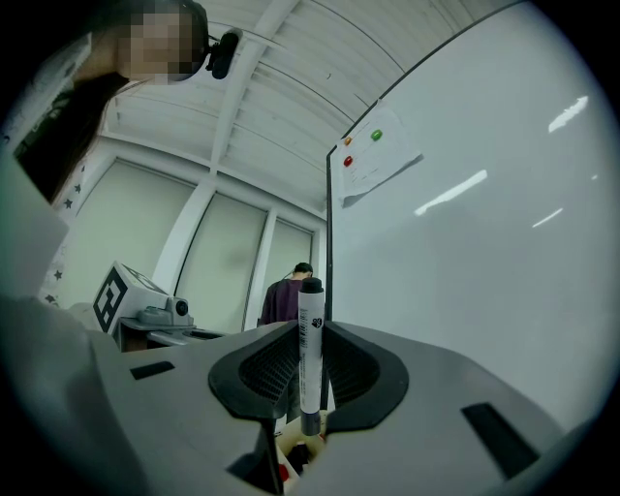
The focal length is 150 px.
Input: Is the point at (214, 220) nearer to the point the photo was taken from than the point at (354, 119)? Reply YES or NO.
Output: NO
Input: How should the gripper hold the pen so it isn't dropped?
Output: Keep a firm, even grip around the middle of its barrel.
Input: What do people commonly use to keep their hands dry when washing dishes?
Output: Rubber gloves
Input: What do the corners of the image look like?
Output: Dark and rounded off
Input: Could you estimate how far the upright marker at (312, 334) is from the camera, in centimetres?
Output: 9 centimeters
Input: Along the viewing direction, how far away is the point at (244, 242), in centimetres?
Output: 185 centimeters
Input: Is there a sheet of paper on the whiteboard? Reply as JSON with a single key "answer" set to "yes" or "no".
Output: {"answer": "yes"}
Input: What distance separates the point at (238, 159) from the camera, in centimetres?
Output: 174 centimeters
